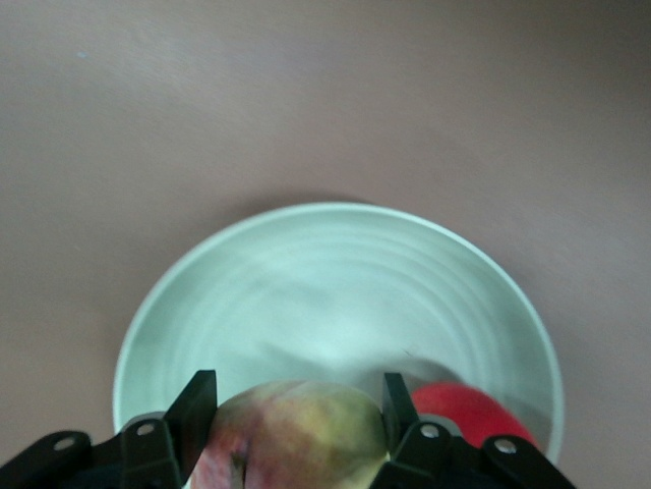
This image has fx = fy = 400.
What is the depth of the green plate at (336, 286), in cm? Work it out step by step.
Actual span ~ 20.6 cm
Edge pixels: (138, 310), (550, 339)
Span in the image = sqrt((550 - 138)**2 + (339 - 310)**2) = 413 px
Distance from the camera = focal length * actual span / span in the image = 400 * 20.6 / 413 = 20.0 cm
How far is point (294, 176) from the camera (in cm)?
20.5
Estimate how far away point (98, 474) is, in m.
0.102
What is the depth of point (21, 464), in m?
0.097
